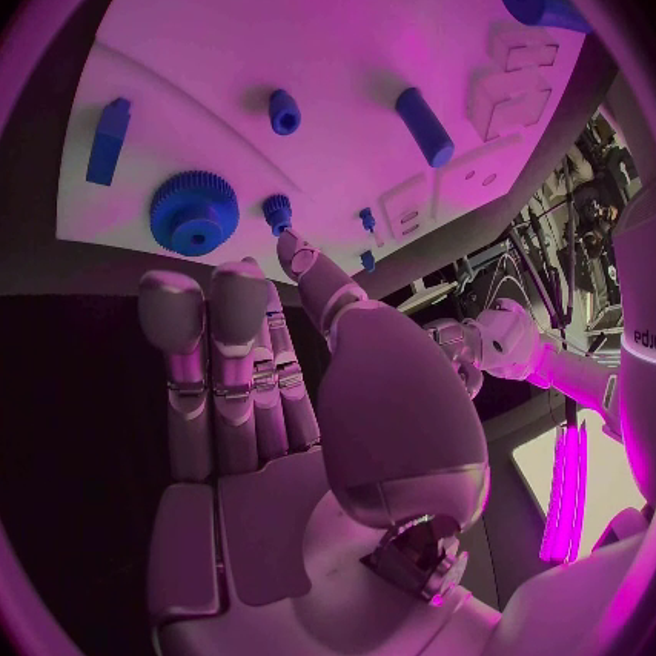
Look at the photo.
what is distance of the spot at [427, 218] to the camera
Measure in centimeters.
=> 25.3 centimeters
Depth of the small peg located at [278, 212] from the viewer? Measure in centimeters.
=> 14.2 centimeters
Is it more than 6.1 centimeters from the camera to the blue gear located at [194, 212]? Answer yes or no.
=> yes
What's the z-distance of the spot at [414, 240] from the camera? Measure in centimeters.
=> 33.1 centimeters
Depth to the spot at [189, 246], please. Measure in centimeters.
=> 11.1 centimeters
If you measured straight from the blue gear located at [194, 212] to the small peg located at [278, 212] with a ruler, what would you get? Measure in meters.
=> 0.062 meters
